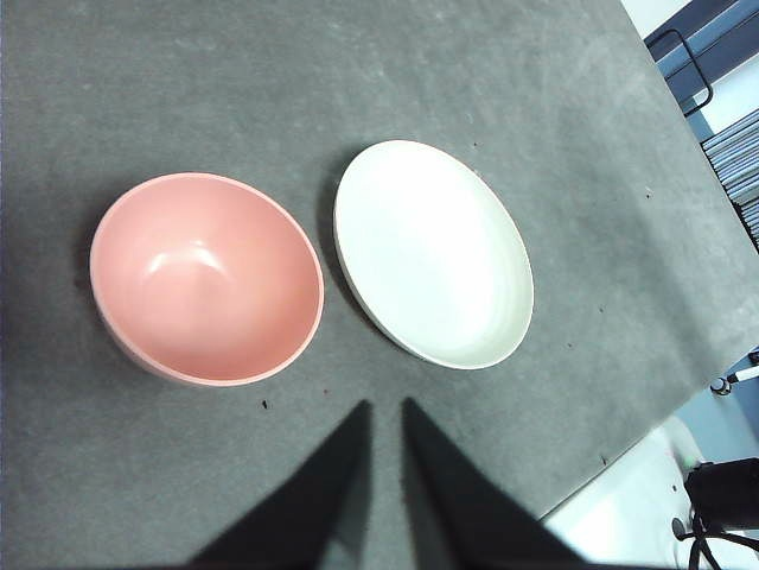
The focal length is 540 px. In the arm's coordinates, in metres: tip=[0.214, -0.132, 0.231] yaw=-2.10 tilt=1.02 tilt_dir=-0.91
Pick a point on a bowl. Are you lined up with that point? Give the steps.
Bowl: at (206, 272)
Going straight down, the gripper lands at: (180, 531)
Gap right in the image ≈ -0.015 m (measured parallel to the ground, though from here the point appears right of the landing spot)
Gap up in the image ≈ 0.144 m
Image right, in the arm's axes = (cos(yaw), sin(yaw)) = (cos(-2.10), sin(-2.10)) = (-0.505, -0.863)
Image up, in the arm's axes = (-sin(yaw), cos(yaw)) = (0.863, -0.505)
Move = gap right · image right + gap up · image up = -0.015 · (-0.505, -0.863) + 0.144 · (0.863, -0.505) = (0.132, -0.060) m
New position = tip + move = (0.214, -0.132) + (0.132, -0.060) = (0.346, -0.192) m
Distance to move = √(0.132² + (-0.060)²) = 0.145 m
Lined up (within 0.02 m)? 0.145 ≥ 0.02, so no
